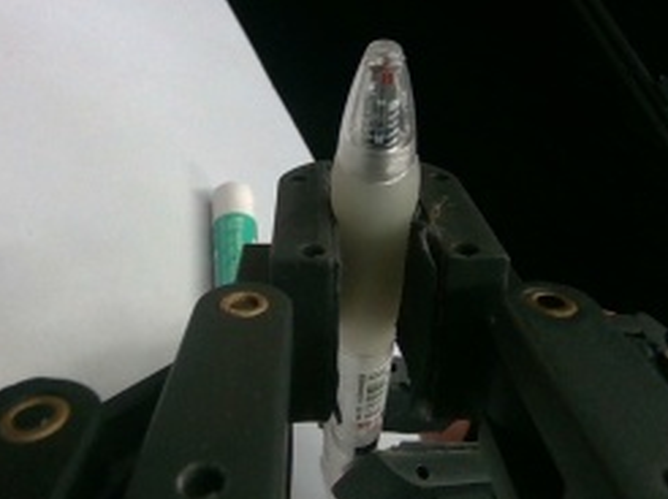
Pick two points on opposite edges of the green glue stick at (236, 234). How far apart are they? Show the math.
True size ~ 2.4 cm
Opposite edges: (213, 234), (256, 234)
Apparent size = 256 - 213 = 43 px
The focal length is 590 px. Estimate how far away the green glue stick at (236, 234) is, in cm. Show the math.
Distance = focal length * true size / apparent size = 590 * 2.4 / 43 = 32.9 cm
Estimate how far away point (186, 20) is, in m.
0.474
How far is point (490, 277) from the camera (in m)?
0.077
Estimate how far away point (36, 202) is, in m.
0.247
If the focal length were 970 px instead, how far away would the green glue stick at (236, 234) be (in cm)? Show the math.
Distance = focal length * true size / apparent size = 970 * 2.4 / 43 = 54.1 cm
